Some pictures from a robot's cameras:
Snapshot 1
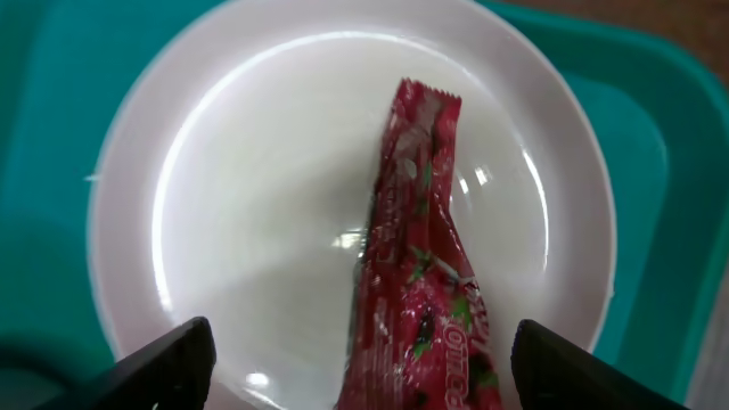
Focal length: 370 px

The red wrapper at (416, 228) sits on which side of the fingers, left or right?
right

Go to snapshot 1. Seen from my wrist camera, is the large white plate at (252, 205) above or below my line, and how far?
0.7 cm up

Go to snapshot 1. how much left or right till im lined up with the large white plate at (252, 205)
4.5 cm to the left

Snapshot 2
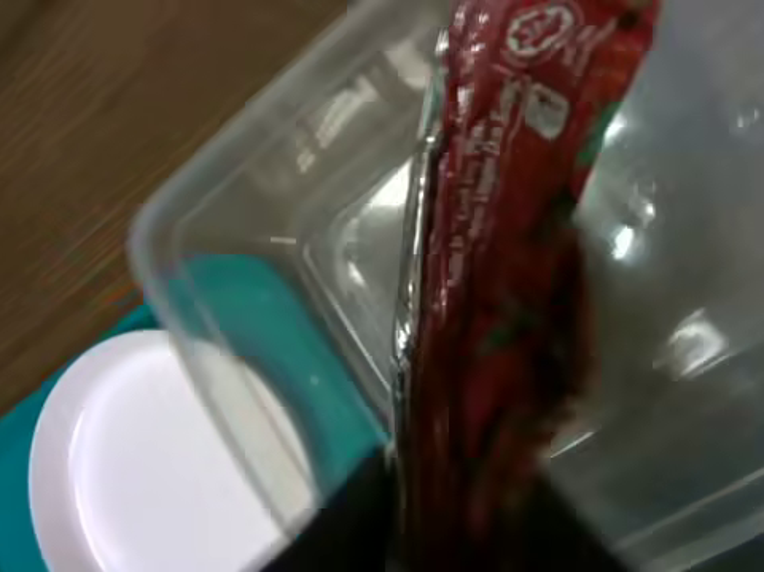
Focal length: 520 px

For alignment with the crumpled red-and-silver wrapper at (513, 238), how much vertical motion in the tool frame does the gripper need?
4.2 cm up

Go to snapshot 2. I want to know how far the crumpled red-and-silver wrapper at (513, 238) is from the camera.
about 8.5 cm

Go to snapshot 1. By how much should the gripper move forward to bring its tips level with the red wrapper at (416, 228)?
about 3.6 cm

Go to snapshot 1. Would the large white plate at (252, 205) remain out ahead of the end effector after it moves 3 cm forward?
yes

